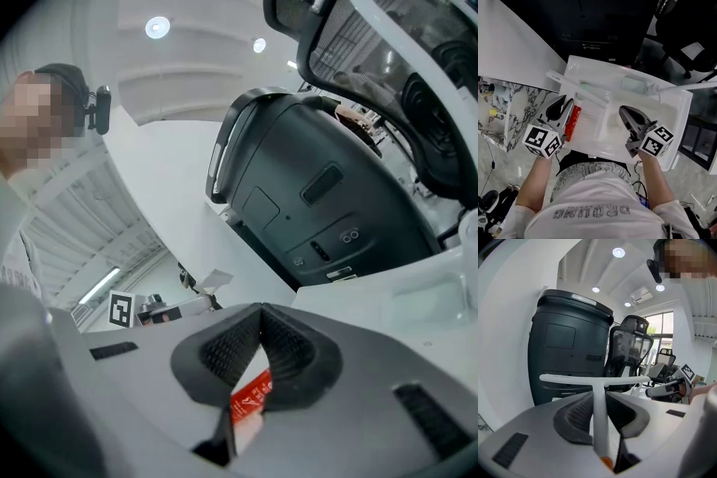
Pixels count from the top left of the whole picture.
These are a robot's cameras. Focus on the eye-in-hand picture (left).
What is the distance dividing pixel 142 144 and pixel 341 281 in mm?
1085

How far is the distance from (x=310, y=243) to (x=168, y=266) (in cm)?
436.2

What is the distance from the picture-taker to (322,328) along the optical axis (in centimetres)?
6.0

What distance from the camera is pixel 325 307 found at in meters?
0.276

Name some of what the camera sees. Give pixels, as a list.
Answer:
- red-labelled slip (250, 397)

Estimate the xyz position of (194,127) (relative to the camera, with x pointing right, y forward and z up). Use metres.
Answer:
(-0.768, 1.904, 1.771)

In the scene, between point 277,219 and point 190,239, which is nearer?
point 277,219

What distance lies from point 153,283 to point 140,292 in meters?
0.465

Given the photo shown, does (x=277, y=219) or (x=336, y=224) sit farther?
(x=277, y=219)

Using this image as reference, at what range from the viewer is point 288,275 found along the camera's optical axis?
59.8 cm

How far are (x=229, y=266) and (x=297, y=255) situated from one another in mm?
257

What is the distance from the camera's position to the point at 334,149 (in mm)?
249

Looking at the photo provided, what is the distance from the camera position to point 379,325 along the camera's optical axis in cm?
13.6

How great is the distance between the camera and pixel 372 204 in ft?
0.790

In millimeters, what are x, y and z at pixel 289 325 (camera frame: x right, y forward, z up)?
(28, 70, -50)

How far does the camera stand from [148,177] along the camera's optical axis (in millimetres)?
584

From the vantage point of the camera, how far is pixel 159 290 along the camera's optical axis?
371.2 cm
